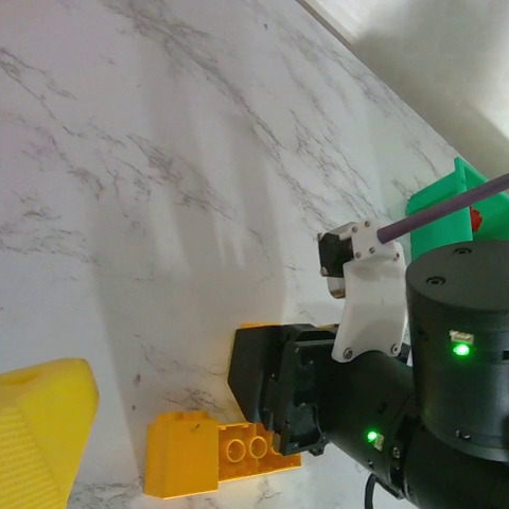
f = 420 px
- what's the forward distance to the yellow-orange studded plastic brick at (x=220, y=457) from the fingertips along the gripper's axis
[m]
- About 0.087 m
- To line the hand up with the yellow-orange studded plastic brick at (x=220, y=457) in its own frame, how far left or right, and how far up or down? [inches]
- Left 2.0 in, down 6.2 in
